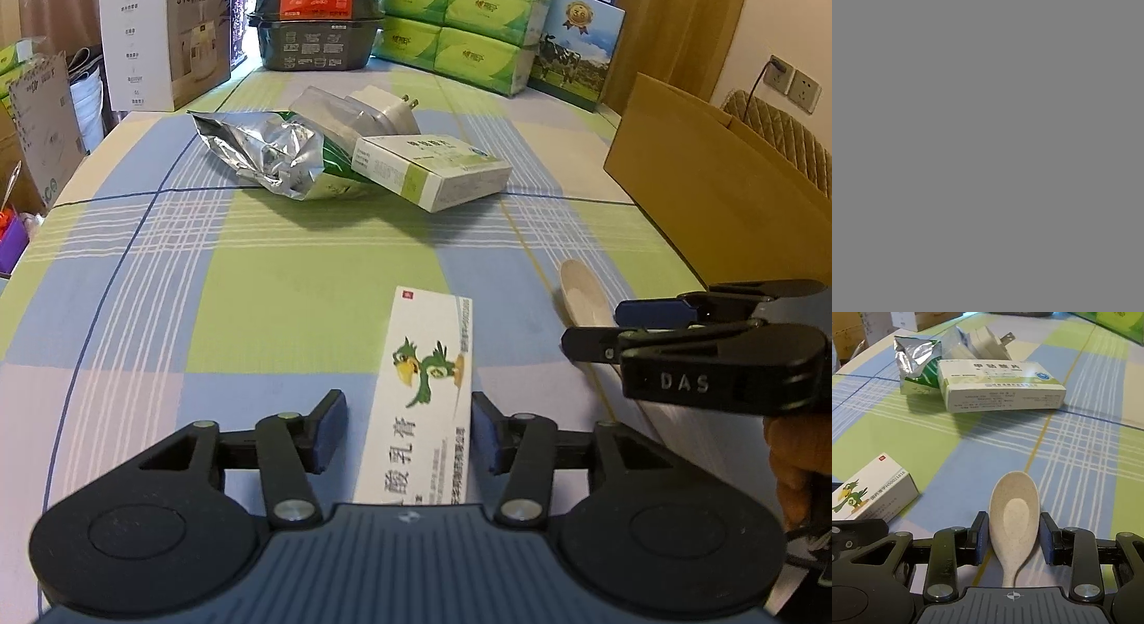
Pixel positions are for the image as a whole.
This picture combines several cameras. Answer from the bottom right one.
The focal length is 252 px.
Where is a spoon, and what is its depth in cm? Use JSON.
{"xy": [1014, 518], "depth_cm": 14.4}
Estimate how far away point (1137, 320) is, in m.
0.382
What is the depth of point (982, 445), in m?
0.230
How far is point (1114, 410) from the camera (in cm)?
26.3
